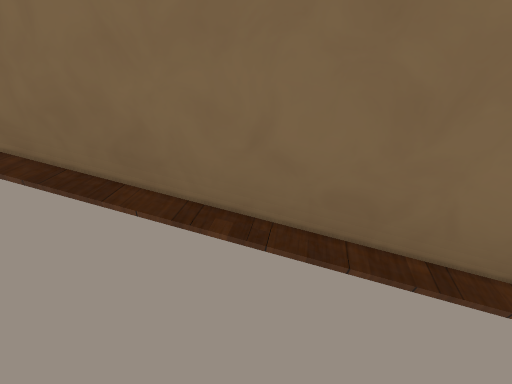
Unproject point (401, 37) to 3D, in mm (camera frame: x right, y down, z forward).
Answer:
(607, -645, 970)

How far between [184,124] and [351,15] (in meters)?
1.00

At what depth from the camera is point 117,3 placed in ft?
3.76

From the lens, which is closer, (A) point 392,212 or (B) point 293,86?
(B) point 293,86

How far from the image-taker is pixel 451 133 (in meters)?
1.11

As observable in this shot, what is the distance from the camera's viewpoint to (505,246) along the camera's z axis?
4.457ft

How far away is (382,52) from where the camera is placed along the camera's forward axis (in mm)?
1011

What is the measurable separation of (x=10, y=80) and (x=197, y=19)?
141.0cm

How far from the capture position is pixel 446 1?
2.904 ft

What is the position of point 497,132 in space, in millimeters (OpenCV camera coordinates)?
(1112, -274, 1070)

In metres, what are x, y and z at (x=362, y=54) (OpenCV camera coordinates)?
(0.472, -0.610, 1.031)

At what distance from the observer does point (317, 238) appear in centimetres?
158.9

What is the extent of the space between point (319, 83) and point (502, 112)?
0.81 metres

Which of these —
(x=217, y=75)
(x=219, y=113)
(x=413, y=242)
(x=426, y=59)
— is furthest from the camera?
(x=413, y=242)

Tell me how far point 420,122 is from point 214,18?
109.5 centimetres

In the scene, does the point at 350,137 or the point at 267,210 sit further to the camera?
the point at 267,210

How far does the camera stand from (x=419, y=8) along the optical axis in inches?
35.91

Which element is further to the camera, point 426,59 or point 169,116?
point 169,116

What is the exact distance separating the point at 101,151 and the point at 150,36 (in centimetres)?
90.8

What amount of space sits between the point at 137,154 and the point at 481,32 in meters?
1.88

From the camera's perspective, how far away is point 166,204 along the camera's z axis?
1670 mm

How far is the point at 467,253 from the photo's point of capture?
1440 mm

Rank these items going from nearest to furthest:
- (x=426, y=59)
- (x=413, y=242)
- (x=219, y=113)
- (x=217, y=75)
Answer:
(x=426, y=59), (x=217, y=75), (x=219, y=113), (x=413, y=242)
